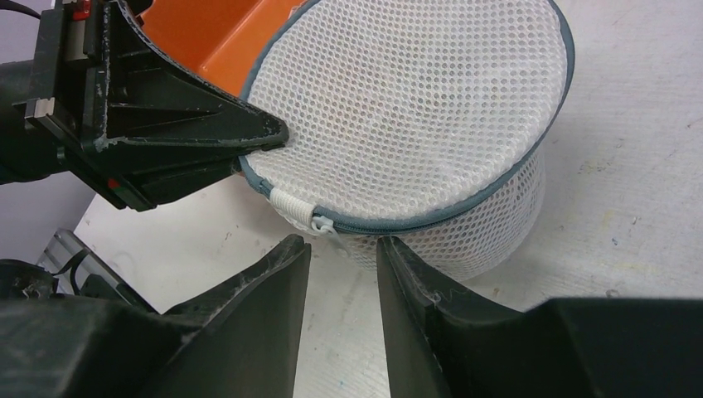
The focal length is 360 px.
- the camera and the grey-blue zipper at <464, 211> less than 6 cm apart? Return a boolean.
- false
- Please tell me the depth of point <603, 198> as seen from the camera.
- 22 cm
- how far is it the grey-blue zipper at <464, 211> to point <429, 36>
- 10 cm
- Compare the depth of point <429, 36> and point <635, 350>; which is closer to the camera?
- point <635, 350>
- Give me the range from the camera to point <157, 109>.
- 17 cm
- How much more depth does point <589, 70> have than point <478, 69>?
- 9 cm
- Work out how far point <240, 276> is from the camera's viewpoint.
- 10 cm
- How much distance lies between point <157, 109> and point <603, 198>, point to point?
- 26 cm
